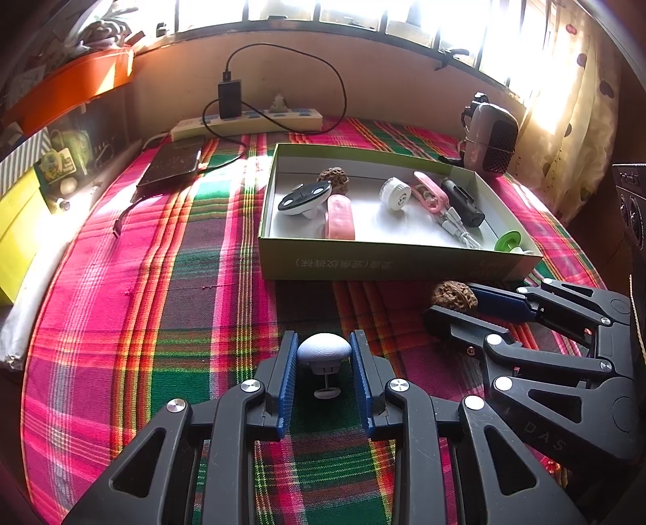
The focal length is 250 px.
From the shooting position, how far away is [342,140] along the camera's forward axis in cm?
34.8

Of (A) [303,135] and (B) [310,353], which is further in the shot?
(A) [303,135]

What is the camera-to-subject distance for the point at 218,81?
344mm

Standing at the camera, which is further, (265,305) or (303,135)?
(303,135)

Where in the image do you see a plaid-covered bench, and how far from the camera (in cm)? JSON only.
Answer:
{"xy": [169, 307], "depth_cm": 13.7}

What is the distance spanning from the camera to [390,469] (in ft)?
0.299

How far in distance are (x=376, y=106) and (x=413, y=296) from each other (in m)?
0.487

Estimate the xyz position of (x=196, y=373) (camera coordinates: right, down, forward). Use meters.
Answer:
(-0.068, 0.053, 0.114)

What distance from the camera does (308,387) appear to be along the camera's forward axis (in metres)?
0.118

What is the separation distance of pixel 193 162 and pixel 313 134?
199 millimetres

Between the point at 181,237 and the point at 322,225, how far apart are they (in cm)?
11.7

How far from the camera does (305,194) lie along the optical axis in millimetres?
189

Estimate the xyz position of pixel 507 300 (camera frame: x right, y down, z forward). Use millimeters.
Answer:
(109, 15, 117)

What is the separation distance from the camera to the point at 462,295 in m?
0.126

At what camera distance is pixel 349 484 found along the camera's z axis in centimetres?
8.6

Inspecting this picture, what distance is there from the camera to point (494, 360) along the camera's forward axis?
8.4 cm

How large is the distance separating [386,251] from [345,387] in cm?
8.1

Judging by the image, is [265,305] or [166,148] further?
[166,148]
